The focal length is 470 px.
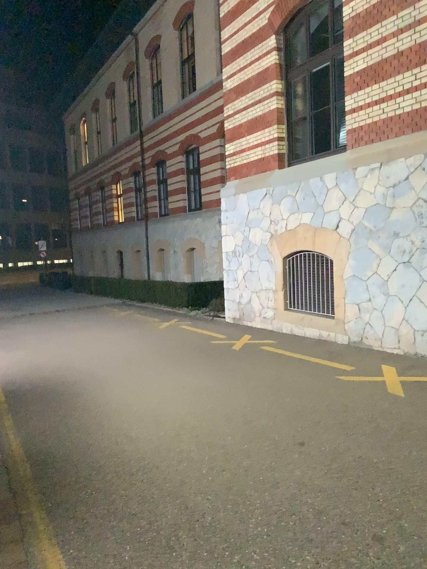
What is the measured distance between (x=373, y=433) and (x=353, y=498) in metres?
1.04

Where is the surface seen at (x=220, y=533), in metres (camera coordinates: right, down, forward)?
(0.04, 1.46, 2.70)

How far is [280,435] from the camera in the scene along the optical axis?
13.1 ft

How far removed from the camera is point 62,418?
4.72 meters

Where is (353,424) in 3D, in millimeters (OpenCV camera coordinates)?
(1223, 1269, 4098)

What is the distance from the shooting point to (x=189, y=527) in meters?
2.79

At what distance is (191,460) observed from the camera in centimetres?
367

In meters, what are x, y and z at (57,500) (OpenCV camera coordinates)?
(-1.05, 1.51, 3.22)

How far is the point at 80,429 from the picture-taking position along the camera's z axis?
4430 millimetres

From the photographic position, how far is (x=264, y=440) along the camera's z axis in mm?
3941

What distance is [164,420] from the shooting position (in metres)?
4.57

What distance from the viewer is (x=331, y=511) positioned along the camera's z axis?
111 inches

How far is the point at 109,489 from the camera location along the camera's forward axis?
130 inches

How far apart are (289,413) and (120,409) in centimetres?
175
